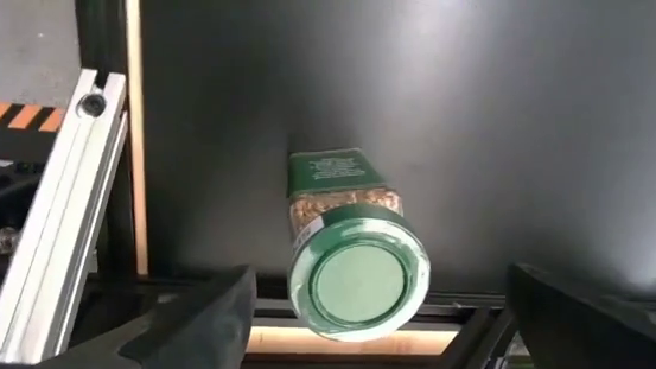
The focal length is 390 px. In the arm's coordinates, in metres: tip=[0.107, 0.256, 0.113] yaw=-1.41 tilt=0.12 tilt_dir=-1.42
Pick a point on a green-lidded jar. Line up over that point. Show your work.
Green-lidded jar: pixel (358, 279)
Going straight down, the gripper lands at: (380, 266)
Offset right in the picture ≈ -0.007 m
Offset up in the picture ≈ -0.004 m
Picture right, in the arm's axes = (cos(yaw), sin(yaw)) = (cos(-1.41), sin(-1.41)) = (0.160, -0.987)
Picture up, in the arm's axes = (-sin(yaw), cos(yaw)) = (0.987, 0.160)
Move = offset right * picture right + offset up * picture up = -0.007 * (0.160, -0.987) + (-0.004) * (0.987, 0.160) = (-0.005, 0.006) m
Goal = tip + move = (0.107, 0.256) + (-0.005, 0.006) = (0.102, 0.262) m
Length of the move = sqrt((-0.005)^2 + 0.006^2) = 0.008 m
Lined up to begin with (within 0.02 m)? 0.008 < 0.02, so yes
